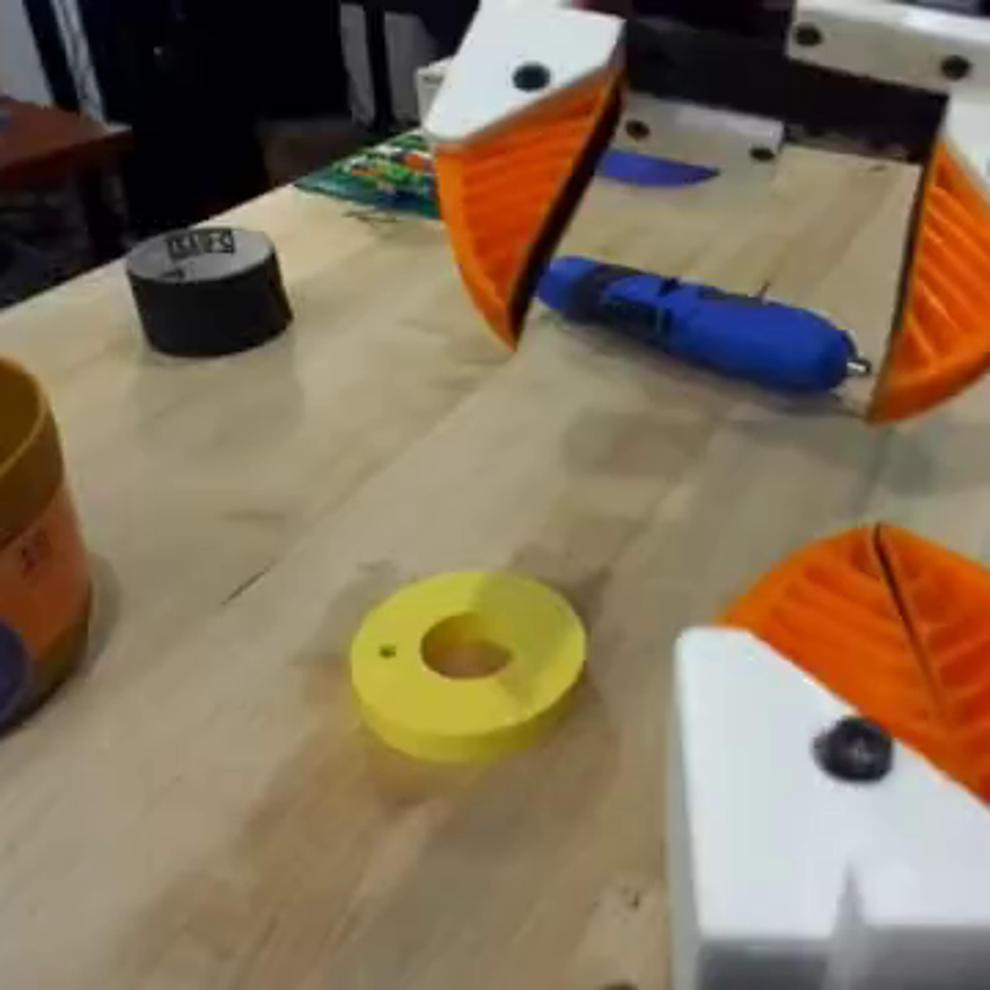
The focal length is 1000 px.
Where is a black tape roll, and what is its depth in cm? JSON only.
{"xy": [207, 279], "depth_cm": 57.1}
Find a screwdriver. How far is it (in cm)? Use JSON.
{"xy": [752, 339], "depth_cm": 55.7}
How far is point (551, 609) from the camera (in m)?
0.398
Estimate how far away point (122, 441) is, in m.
0.517
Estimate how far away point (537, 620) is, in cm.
39.2
